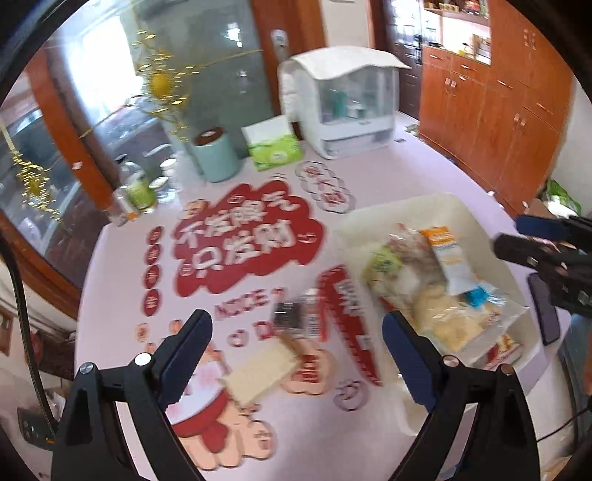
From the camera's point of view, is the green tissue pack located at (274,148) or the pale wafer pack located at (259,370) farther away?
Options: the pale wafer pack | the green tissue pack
the green tissue pack
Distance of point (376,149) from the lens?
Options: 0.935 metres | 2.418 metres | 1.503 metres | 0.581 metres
0.581 metres
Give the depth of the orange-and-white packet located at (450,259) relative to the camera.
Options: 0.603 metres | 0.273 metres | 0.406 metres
0.273 metres
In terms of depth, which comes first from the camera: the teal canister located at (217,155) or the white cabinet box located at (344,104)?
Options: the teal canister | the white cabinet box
the white cabinet box
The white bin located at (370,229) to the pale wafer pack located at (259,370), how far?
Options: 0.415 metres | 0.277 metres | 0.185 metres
0.277 metres
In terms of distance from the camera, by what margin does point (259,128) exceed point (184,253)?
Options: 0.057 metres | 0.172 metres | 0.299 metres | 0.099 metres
0.099 metres
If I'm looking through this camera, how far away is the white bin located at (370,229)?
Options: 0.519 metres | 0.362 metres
0.362 metres
